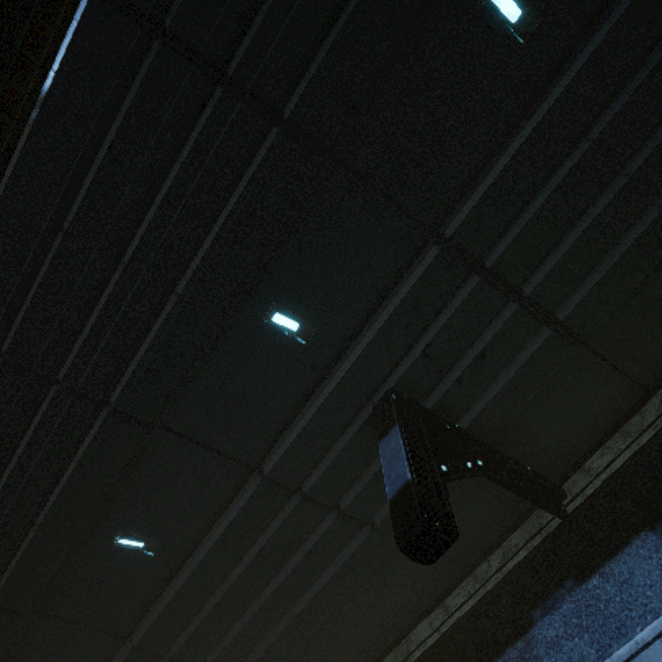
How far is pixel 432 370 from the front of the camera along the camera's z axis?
9884 mm

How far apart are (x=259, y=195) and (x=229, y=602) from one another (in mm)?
9375

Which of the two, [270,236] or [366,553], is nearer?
[270,236]

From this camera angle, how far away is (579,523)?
10327mm

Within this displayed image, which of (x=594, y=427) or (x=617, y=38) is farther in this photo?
(x=594, y=427)

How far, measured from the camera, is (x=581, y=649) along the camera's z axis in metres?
8.90

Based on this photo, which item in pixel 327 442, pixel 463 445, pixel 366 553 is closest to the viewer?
pixel 463 445

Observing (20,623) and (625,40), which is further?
(20,623)

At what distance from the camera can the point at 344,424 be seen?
33.9 feet

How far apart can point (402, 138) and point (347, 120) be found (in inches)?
36.7

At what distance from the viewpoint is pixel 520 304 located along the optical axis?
370 inches

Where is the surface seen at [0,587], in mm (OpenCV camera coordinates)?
(-6971, 5506, 11861)

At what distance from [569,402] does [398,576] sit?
5972 millimetres

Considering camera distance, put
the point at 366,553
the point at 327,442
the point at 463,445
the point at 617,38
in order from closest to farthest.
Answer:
the point at 617,38 < the point at 463,445 < the point at 327,442 < the point at 366,553

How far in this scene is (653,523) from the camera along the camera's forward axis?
8916 mm

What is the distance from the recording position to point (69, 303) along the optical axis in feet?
30.2

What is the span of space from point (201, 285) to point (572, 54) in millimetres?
7036

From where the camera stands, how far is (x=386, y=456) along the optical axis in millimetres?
8605

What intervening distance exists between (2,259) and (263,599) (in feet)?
29.4

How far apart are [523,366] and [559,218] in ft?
9.56

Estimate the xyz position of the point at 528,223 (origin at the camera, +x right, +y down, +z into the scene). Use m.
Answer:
(3.42, -1.85, 8.73)

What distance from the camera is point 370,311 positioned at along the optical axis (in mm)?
9593

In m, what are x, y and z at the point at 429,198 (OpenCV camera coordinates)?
(1.68, -2.22, 8.76)
